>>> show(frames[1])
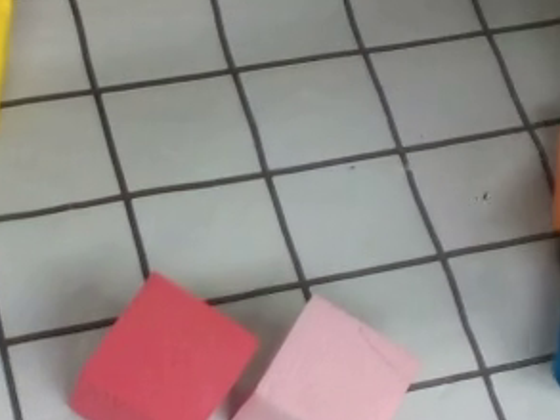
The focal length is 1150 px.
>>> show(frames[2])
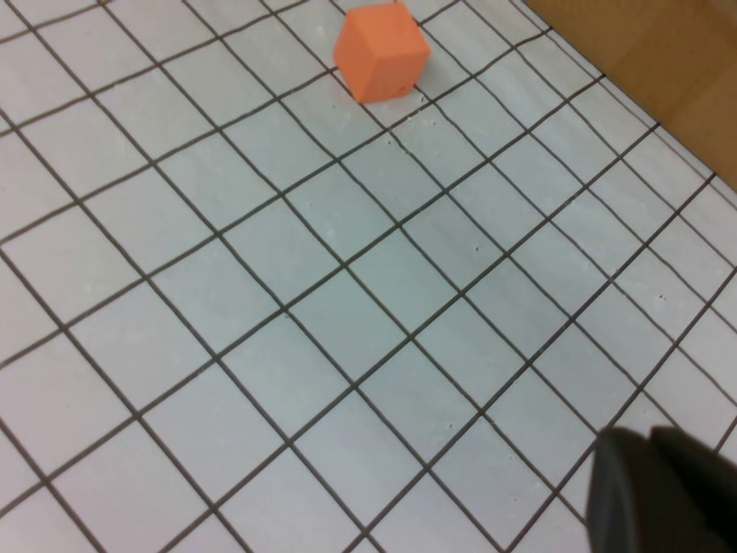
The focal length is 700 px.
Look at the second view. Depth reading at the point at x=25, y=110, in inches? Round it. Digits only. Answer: 13
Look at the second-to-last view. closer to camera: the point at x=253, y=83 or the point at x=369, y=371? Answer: point at x=369, y=371
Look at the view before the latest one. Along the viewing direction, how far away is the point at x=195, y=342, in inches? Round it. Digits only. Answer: 12
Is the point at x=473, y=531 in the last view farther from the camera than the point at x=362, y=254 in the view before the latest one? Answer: no
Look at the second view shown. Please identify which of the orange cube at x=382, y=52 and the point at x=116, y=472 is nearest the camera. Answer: point at x=116, y=472
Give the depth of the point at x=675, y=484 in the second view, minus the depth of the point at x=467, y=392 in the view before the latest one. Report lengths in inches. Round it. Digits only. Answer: -11
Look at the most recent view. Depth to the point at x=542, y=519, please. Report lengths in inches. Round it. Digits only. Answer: 12
